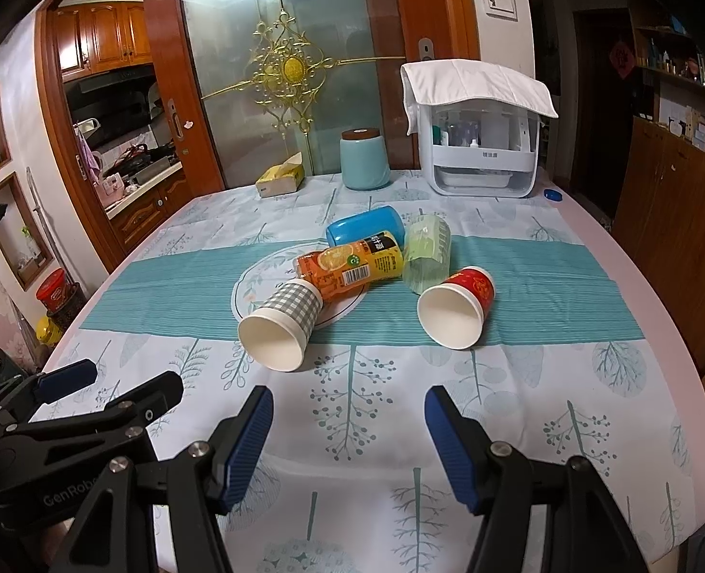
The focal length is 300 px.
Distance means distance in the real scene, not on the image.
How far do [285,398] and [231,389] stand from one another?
0.064 metres

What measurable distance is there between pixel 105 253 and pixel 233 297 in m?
1.244

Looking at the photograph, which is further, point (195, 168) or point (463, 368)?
point (195, 168)

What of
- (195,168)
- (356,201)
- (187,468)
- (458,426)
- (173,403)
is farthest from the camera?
(195,168)

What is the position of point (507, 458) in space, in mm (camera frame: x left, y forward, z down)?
(-46, 67, 50)

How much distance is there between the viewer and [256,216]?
0.620m

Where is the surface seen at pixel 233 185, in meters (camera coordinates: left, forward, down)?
(0.386, 0.868, -0.339)

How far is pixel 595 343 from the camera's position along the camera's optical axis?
10.17 inches

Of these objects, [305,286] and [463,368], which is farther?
[305,286]

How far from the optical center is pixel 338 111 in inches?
28.21

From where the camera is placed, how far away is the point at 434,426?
0.339ft

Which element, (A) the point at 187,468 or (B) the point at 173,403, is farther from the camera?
(B) the point at 173,403

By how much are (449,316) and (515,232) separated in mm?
281

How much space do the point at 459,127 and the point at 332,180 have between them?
359 millimetres

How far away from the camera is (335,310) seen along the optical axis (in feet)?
1.163

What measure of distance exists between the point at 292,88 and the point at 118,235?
1.177 m

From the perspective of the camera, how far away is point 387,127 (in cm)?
73.8

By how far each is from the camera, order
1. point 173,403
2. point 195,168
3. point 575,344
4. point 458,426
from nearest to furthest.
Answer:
point 458,426
point 173,403
point 575,344
point 195,168

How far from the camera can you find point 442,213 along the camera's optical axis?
52.2 centimetres

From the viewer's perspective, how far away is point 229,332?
1.146ft

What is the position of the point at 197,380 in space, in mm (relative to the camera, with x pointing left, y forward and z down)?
(179, 292, 104)

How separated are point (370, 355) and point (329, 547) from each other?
7.52 inches

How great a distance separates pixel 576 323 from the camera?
0.287m
